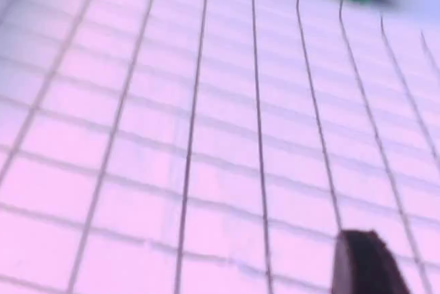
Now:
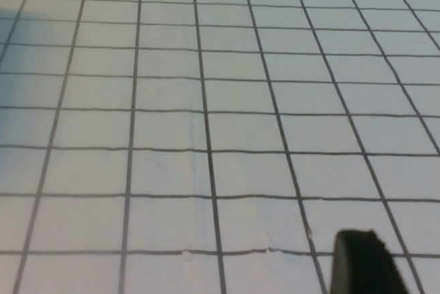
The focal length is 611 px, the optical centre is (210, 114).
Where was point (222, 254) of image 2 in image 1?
[182, 253]
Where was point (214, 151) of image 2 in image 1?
[193, 154]
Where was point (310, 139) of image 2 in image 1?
[285, 166]
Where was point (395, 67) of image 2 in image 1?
[376, 120]
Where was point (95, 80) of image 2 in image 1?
[92, 56]
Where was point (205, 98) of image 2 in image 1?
[195, 101]
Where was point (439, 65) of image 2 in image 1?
[416, 129]
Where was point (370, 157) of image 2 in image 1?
[338, 197]
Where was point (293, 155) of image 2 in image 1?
[267, 177]
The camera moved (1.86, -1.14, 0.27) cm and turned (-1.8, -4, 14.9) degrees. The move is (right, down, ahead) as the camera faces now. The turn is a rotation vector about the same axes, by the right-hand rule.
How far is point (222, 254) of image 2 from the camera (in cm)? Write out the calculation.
Match in image 1: (182, 253)
Lens distortion: small
Without the rotation = (182, 253) rotated by (1.8, 4, -14.9) degrees = (258, 230)
Disparity in x = 258 − 222 = 36 px
Pixels from centre = 258 − 210 = 48 px
Depth = (focal length × move right − pixels from centre × move ahead) ÷ disparity = (611 × 1.86 − 48 × 0.27) ÷ 36 = (1136.46 − 12.96) ÷ 36 = 1123.5 ÷ 36 = 31.2 cm
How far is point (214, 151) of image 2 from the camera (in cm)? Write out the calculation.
Match in image 1: (193, 154)
Lens distortion: small
Without the rotation = (193, 154) rotated by (1.8, 4, -14.9) degrees = (244, 133)
Disparity in x = 244 − 214 = 30 px
Pixels from centre = 244 − 210 = 34 px
Depth = (focal length × move right − pixels from centre × move ahead) ÷ disparity = (611 × 1.86 − 34 × 0.27) ÷ 30 = (1136.46 − 9.18) ÷ 30 = 1127.28 ÷ 30 = 37.6 cm
